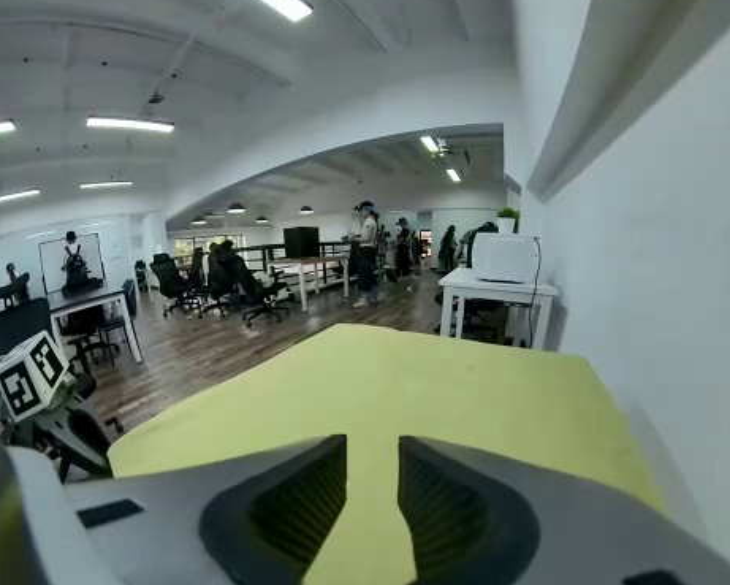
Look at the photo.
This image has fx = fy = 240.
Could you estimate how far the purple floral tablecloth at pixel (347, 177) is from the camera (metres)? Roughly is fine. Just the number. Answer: No purple floral tablecloth in view.
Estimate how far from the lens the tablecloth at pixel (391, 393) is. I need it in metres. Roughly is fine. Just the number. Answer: 0.3
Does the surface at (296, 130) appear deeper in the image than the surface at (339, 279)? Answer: No.
